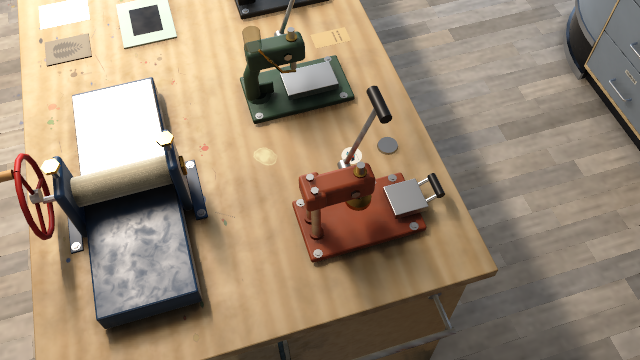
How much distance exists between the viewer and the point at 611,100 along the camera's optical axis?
2.653m

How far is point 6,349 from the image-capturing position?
2.180m

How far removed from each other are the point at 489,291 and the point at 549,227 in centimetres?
39.8

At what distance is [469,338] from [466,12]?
175.1 centimetres

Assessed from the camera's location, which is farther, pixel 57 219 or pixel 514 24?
pixel 514 24

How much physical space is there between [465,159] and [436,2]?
101.8 cm

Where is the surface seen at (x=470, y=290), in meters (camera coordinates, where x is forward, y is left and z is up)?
(2.288, -0.577, -0.424)

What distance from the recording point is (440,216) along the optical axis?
1459 mm

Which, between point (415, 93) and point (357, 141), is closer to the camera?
point (357, 141)

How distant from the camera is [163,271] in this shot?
1.321 m

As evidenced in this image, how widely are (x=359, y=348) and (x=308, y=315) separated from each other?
40.5 centimetres

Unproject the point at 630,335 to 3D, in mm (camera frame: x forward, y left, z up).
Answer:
(2187, -1138, -570)

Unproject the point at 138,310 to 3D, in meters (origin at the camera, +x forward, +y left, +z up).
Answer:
(1.282, 0.390, -0.280)

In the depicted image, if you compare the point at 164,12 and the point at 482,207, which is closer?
the point at 164,12

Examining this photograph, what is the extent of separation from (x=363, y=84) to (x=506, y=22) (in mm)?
1714

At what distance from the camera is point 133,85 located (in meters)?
1.604

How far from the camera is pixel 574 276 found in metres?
2.315

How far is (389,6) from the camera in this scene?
10.367 feet

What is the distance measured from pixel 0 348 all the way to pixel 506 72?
247.1cm

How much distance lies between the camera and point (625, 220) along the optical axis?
2447mm

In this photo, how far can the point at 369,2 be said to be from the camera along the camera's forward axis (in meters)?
3.178

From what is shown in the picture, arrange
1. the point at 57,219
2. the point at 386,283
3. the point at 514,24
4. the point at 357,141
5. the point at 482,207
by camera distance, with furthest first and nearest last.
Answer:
the point at 514,24 > the point at 482,207 > the point at 57,219 > the point at 386,283 > the point at 357,141

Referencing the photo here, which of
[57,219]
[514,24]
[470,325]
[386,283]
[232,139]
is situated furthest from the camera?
[514,24]
